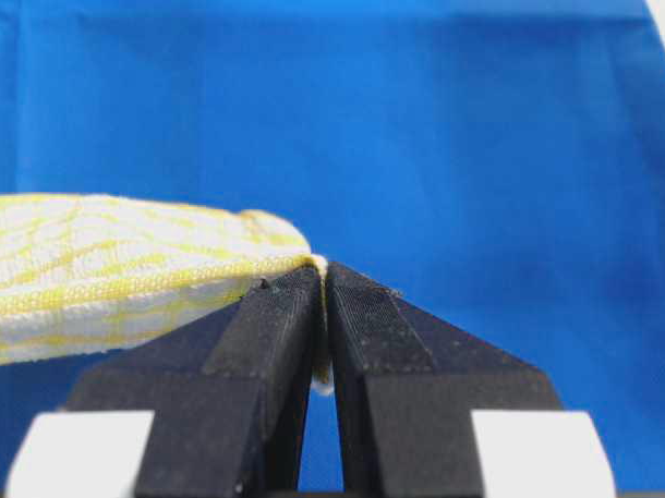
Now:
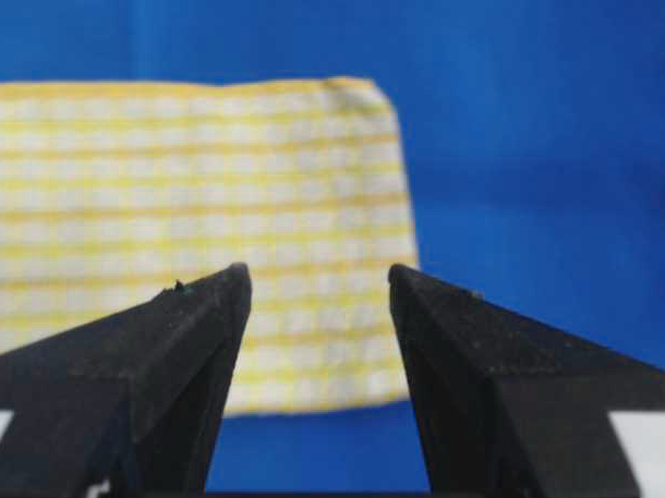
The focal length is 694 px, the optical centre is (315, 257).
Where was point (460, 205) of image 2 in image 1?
hidden
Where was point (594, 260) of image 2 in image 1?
[515, 349]
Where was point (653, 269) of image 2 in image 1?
[583, 353]
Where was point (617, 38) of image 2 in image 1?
[516, 101]
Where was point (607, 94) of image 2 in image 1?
[511, 161]
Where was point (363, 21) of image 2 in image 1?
[233, 101]
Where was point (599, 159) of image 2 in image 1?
[509, 233]
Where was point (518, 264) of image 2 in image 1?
hidden
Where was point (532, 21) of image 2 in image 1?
[422, 89]
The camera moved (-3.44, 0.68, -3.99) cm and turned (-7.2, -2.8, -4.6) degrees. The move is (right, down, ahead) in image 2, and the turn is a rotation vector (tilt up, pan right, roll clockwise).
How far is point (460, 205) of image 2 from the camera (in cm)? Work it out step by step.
Match in image 1: hidden, so can't triangulate
Estimated depth ≈ 29.3 cm
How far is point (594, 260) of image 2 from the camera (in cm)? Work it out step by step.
Match in image 1: (515, 349)
Lens distortion: small
Corrected for the turn = (515, 349) rotated by (7.2, 2.8, 4.6) degrees = (545, 279)
Parallax in x = 545 - 594 = -49 px
Pixels from centre = 545 - 315 = 230 px
Depth = (focal length · move right - pixels from centre · move ahead) / parallax = (694 · (-3.44) - 230 · (-3.99)) / (-49) = (-2387.36 - (-917.7)) / (-49) = -1469.66 / (-49) = 30.0 cm
